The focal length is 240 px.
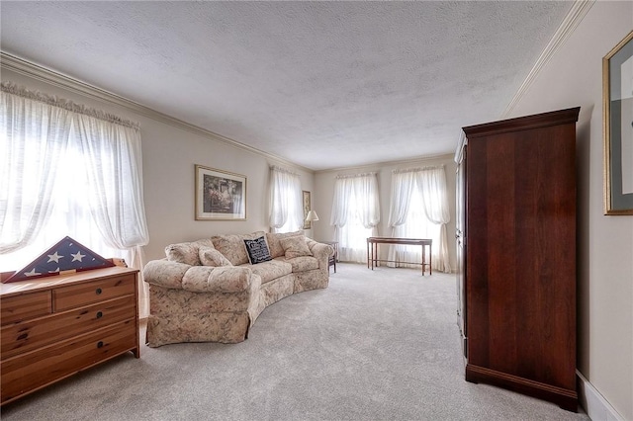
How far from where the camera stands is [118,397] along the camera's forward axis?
157 centimetres

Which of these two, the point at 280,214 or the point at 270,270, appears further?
the point at 280,214

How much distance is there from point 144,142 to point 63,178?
886 millimetres

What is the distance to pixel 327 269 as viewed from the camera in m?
4.18

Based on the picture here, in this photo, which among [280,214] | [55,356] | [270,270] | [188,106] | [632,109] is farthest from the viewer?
[280,214]

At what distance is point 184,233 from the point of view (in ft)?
10.9

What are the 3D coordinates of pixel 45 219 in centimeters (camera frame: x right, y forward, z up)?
(-235, 207, -8)

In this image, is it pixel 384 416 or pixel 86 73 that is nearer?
pixel 384 416

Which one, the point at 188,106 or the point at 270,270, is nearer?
the point at 188,106

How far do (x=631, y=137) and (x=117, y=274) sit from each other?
11.0 ft

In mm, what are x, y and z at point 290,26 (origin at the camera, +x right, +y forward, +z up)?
(-178, 1617, 1253)

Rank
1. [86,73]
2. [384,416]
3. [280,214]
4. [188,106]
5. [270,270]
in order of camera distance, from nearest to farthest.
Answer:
[384,416], [86,73], [188,106], [270,270], [280,214]

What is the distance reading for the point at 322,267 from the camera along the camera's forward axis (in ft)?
13.4

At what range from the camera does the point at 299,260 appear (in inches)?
156

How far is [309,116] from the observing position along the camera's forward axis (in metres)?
3.10

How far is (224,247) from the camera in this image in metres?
3.51

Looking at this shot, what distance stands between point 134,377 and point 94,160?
6.70 feet

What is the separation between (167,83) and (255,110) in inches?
36.2

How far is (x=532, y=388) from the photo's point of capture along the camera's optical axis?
1526 millimetres

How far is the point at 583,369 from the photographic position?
1.48m

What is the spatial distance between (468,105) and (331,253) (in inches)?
115

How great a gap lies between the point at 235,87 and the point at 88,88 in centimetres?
144

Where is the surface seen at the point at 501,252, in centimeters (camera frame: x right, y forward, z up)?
(127, 163, -29)
